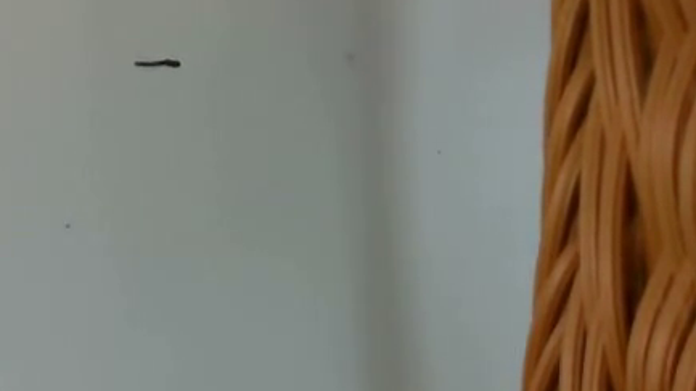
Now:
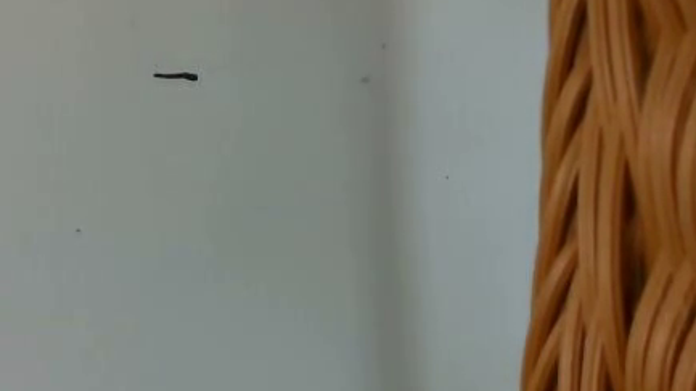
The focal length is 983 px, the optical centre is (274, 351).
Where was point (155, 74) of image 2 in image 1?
[136, 63]
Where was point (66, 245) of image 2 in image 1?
[55, 240]
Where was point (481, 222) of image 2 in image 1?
[475, 197]
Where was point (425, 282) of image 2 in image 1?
[420, 260]
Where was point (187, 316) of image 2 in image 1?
[181, 306]
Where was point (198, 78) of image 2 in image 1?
[180, 64]
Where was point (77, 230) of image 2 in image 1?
[66, 225]
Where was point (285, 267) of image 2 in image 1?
[278, 253]
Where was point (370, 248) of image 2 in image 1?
[363, 229]
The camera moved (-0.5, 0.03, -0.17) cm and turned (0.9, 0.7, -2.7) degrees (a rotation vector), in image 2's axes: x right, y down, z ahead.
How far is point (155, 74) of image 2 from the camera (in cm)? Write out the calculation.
Match in image 1: (136, 63)
Lens distortion: small
Corrected for the turn = (136, 63) rotated by (-0.9, -0.7, 2.7) degrees = (138, 73)
Parallax in x = 138 - 155 = -17 px
Pixels from centre = 138 - 274 = -136 px
Depth = (focal length × move right - pixels from centre × move ahead) / parallax = (983 × (-0.5) - (-136) × (-0.17)) / (-17) = (-491.5 - 23.12) / (-17) = -514.62 / (-17) = 30.3 cm
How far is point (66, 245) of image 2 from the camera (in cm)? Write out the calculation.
Match in image 1: (55, 240)
Lens distortion: small
Corrected for the turn = (55, 240) rotated by (-0.9, -0.7, 2.7) degrees = (48, 245)
Parallax in x = 48 - 66 = -18 px
Pixels from centre = 48 - 274 = -226 px
Depth = (focal length × move right - pixels from centre × move ahead) / parallax = (983 × (-0.5) - (-226) × (-0.17)) / (-18) = (-491.5 - 38.42) / (-18) = -529.92 / (-18) = 29.4 cm
